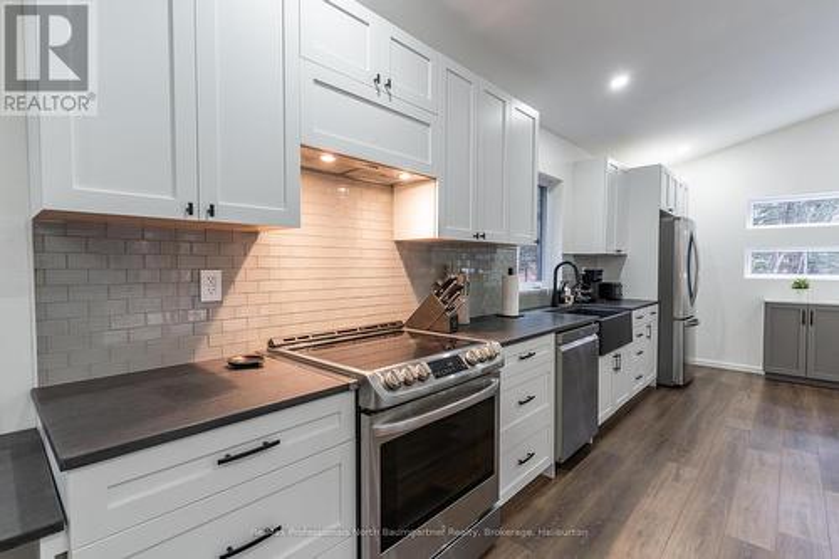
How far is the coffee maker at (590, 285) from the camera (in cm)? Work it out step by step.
Edges: (592, 268), (589, 301)
Real size ≈ 34.9 cm
Apparent size = √((592 − 589)² + (301 − 268)²) = 33 px
Focal length ≈ 410 px
Distance from the camera = focal length × real size ÷ apparent size = 410 × 34.9 ÷ 33 = 433.6 cm
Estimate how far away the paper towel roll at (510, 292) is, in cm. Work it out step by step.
Edges: (510, 267), (510, 316)
Real size ≈ 36.9 cm
Apparent size = 316 − 267 = 49 px
Distance from the camera = focal length × real size ÷ apparent size = 410 × 36.9 ÷ 49 = 308.8 cm
